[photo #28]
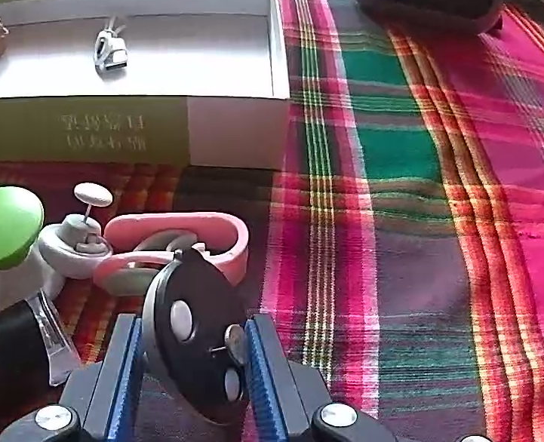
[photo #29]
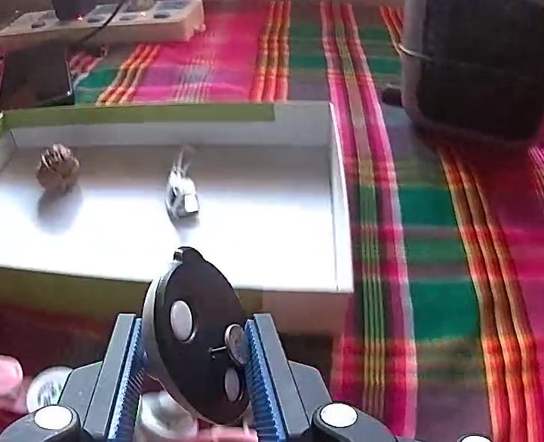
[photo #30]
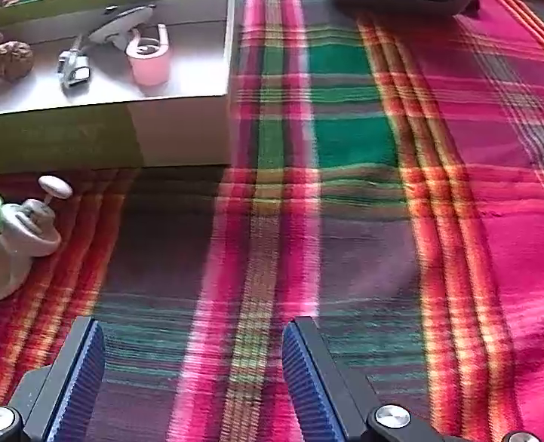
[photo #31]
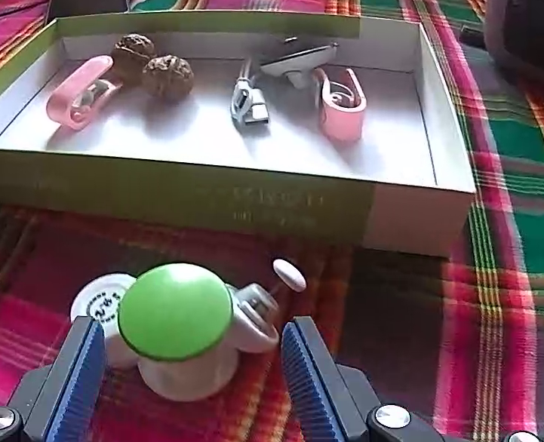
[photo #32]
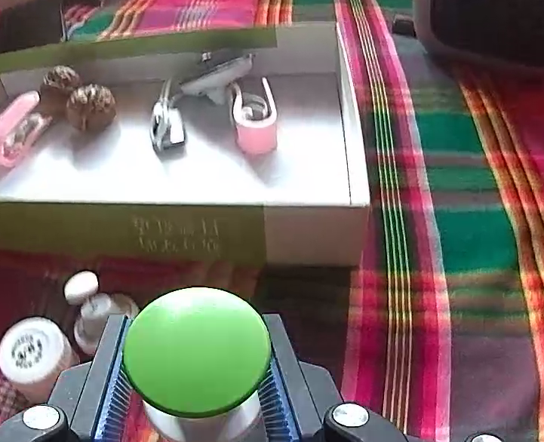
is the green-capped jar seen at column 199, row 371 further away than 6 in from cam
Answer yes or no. no
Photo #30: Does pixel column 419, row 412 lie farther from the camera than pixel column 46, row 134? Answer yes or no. no
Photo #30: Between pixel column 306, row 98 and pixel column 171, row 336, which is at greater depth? pixel column 306, row 98
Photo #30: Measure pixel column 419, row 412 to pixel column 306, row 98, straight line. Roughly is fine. ~6 in
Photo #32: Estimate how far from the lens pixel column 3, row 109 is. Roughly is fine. ~11 in
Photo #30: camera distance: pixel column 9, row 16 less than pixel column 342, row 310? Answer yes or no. no
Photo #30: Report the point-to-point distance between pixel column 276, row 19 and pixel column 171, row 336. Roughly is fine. ~9 in
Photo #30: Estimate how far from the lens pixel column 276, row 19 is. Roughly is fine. ~12 in
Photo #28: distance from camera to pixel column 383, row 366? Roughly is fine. ~5 in
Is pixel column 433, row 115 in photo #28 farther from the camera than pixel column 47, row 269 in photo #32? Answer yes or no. yes
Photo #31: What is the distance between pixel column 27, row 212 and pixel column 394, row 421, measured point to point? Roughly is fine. ~7 in
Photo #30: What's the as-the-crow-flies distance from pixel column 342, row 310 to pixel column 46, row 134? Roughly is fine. ~5 in
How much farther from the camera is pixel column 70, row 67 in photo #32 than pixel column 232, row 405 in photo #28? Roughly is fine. 6 in
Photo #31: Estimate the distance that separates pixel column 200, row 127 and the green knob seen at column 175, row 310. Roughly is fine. ~5 in
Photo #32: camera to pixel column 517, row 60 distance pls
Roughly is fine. ~10 in
